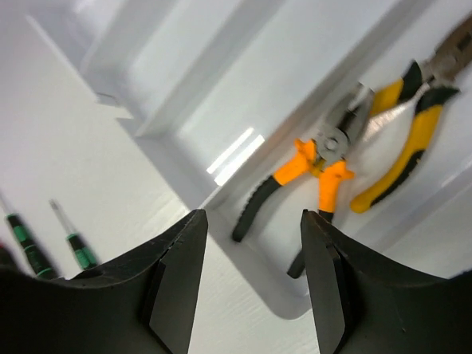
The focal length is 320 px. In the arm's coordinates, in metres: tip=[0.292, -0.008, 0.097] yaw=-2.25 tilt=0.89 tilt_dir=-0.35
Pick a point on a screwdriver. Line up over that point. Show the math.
Screwdriver: pixel (85, 258)
Going straight down, the gripper lands at: (299, 197)
Error right in the image ≈ -0.216 m
Error up in the image ≈ -0.068 m
Image right, in the arm's axes = (cos(yaw), sin(yaw)) = (cos(-2.25), sin(-2.25)) = (-0.628, -0.778)
Image up, in the arm's axes = (-sin(yaw), cos(yaw)) = (0.778, -0.628)
Move = error right * image right + error up * image up = -0.216 * (-0.628, -0.778) + (-0.068) * (0.778, -0.628) = (0.083, 0.211) m
Target = tip + move = (0.292, -0.008) + (0.083, 0.211) = (0.375, 0.203) m
Length of the move = sqrt(0.083^2 + 0.211^2) = 0.227 m
Already lined up (within 0.02 m)? 0.227 >= 0.02, so no
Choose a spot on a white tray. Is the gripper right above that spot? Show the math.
White tray: pixel (220, 110)
Going straight down, the gripper lands at: (299, 197)
Error right in the image ≈ -0.066 m
Error up in the image ≈ 0.069 m
Image right, in the arm's axes = (cos(yaw), sin(yaw)) = (cos(-2.25), sin(-2.25)) = (-0.628, -0.778)
Image up, in the arm's axes = (-sin(yaw), cos(yaw)) = (0.778, -0.628)
Move = error right * image right + error up * image up = -0.066 * (-0.628, -0.778) + 0.069 * (0.778, -0.628) = (0.095, 0.008) m
Target = tip + move = (0.292, -0.008) + (0.095, 0.008) = (0.387, 0.000) m
Length of the move = sqrt(0.095^2 + 0.008^2) = 0.095 m
Lined up (within 0.02 m)? 0.095 >= 0.02, so no
